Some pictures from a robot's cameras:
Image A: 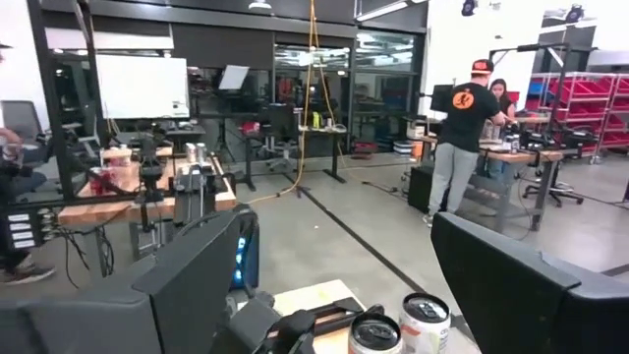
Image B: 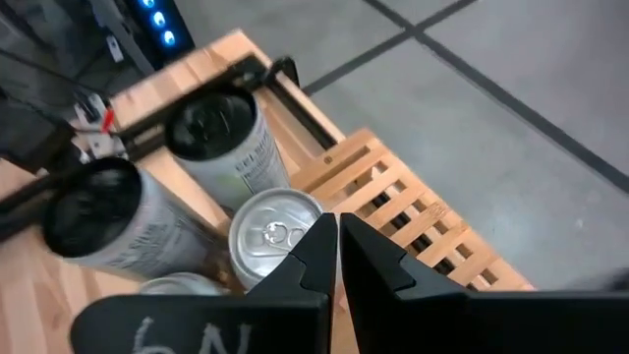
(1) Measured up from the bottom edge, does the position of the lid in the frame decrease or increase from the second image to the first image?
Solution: Decrease
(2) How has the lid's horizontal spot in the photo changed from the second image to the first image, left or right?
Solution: Right
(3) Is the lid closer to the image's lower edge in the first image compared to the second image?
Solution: Yes
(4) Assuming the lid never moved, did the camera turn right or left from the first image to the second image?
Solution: Right
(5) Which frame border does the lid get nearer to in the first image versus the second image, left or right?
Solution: Right
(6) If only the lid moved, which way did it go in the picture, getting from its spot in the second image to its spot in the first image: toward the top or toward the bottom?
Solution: Toward the bottom
